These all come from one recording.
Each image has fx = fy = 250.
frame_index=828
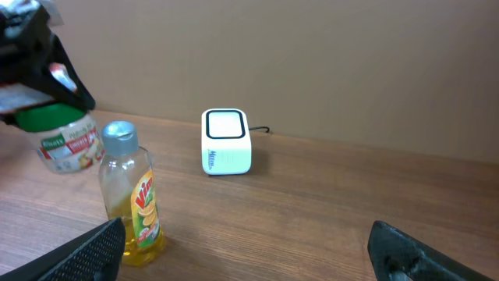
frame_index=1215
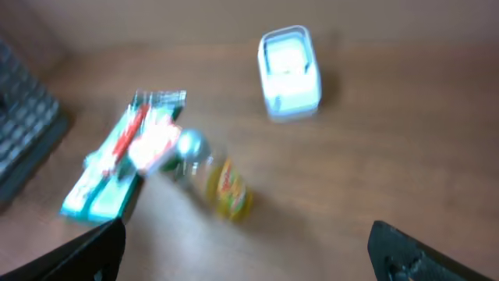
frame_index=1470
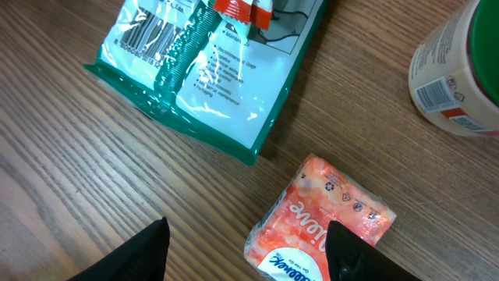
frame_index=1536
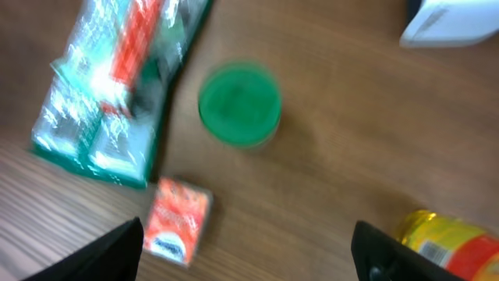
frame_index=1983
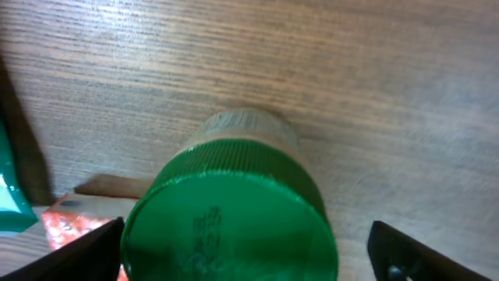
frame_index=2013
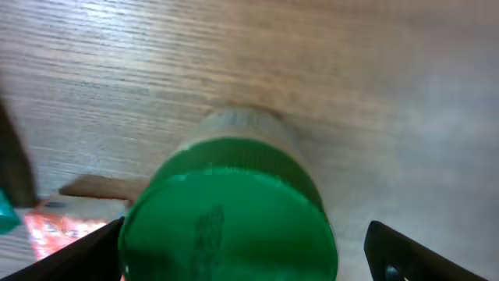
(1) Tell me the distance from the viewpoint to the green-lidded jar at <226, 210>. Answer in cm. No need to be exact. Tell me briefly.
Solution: Looks like 7 centimetres.
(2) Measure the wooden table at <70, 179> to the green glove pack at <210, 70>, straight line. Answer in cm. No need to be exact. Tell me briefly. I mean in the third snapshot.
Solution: Looks like 15 centimetres.
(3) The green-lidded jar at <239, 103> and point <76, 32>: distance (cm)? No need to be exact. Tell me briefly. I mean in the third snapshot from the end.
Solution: Roughly 25 centimetres.
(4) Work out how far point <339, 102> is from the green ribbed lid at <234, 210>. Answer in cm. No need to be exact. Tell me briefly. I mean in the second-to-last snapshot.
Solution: Around 9 centimetres.
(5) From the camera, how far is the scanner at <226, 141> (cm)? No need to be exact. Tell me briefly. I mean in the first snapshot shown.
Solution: About 45 centimetres from the camera.
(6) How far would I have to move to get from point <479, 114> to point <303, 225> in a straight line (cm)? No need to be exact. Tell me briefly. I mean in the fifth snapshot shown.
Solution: Somewhere around 13 centimetres.
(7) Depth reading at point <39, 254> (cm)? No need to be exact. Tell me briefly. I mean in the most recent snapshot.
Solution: Maybe 15 centimetres.
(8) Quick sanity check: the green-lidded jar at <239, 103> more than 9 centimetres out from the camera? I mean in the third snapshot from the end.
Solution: yes
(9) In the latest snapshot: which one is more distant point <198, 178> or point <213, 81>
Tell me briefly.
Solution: Point <213, 81> is further.
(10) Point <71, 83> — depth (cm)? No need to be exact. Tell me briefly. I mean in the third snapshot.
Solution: I'd say 21 centimetres.
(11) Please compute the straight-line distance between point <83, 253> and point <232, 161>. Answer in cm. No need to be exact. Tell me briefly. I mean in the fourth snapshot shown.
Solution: Just about 21 centimetres.
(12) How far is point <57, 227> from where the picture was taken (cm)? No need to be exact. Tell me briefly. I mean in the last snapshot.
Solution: 14 centimetres, roughly.
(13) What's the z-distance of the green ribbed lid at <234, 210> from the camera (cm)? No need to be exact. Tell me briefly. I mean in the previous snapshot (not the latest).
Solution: The camera is 8 centimetres from the green ribbed lid at <234, 210>.
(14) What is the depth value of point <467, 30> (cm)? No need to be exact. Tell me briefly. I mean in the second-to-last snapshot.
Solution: Its depth is about 12 centimetres.
